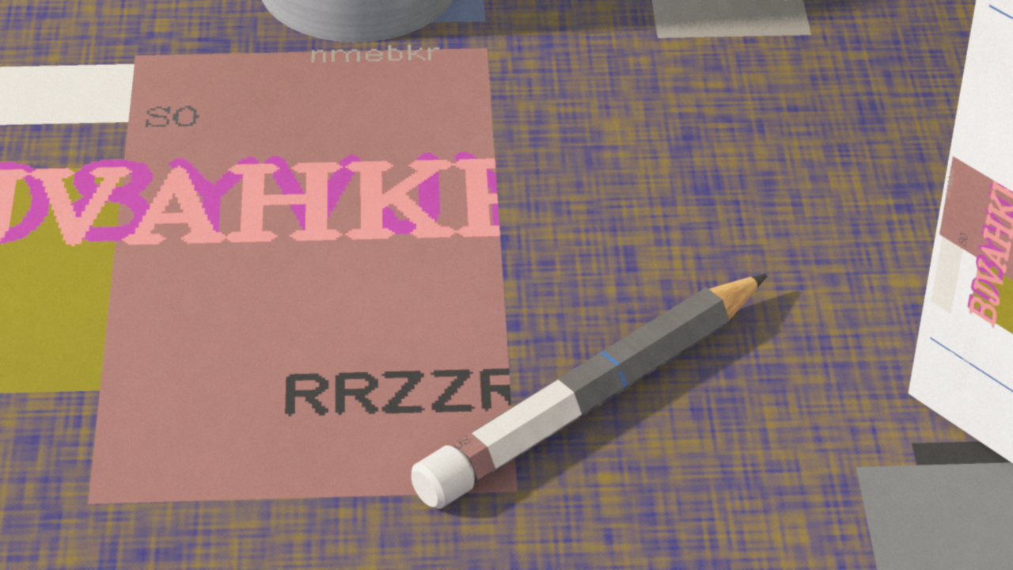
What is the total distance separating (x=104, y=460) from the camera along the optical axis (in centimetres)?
48.4

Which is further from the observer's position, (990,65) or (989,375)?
(989,375)

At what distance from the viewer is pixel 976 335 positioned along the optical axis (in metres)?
0.475

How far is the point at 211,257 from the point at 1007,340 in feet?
0.561

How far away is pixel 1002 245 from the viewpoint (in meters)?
0.457

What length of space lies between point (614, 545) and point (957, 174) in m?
0.096

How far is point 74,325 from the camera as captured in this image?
1.681 feet

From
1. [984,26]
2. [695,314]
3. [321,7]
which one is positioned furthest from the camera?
[321,7]

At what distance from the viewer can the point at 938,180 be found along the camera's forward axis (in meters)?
0.550

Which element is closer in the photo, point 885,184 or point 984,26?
point 984,26

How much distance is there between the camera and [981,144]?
0.448 metres

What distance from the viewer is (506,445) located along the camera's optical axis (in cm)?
47.8

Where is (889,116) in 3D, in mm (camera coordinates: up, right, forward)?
(39, 89, 566)

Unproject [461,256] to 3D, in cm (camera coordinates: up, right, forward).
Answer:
(0.6, -1.0, 52.9)

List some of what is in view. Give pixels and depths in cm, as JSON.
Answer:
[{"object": "pencil", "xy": [577, 393], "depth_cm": 48.7}]

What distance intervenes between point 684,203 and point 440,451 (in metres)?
0.100

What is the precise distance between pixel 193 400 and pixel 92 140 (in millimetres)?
88

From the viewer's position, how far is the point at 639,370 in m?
0.495
